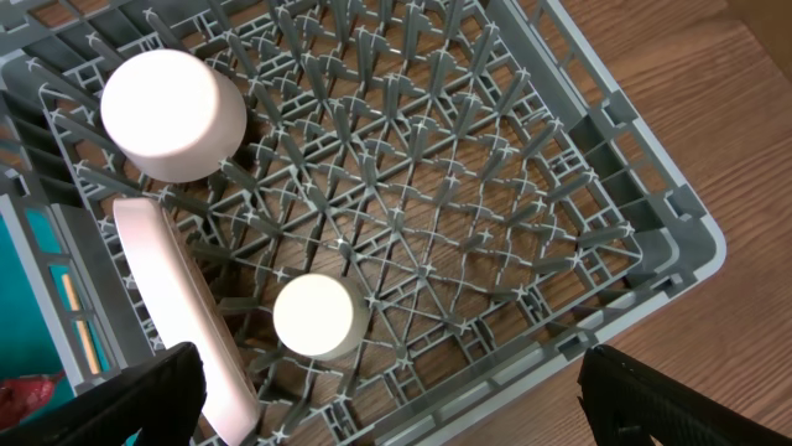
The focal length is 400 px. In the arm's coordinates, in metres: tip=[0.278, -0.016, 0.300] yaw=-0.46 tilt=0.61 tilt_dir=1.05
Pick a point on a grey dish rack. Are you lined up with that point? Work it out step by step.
Grey dish rack: at (433, 98)
Spot straight below the gripper: (380, 312)
Gap right in the image ≈ 0.053 m
Gap up in the image ≈ 0.220 m
Image right, in the arm's axes = (cos(yaw), sin(yaw)) = (cos(-0.46), sin(-0.46)) = (0.896, -0.444)
Image up, in the arm's axes = (-sin(yaw), cos(yaw)) = (0.444, 0.896)
Move = gap right × image right + gap up × image up = 0.053 × (0.896, -0.444) + 0.220 × (0.444, 0.896) = (0.145, 0.174) m
Target = tip + move = (0.278, -0.016) + (0.145, 0.174) = (0.423, 0.158) m
Distance to move = √(0.145² + 0.174²) = 0.226 m
Lined up (within 0.02 m)? 0.226 ≥ 0.02, so no
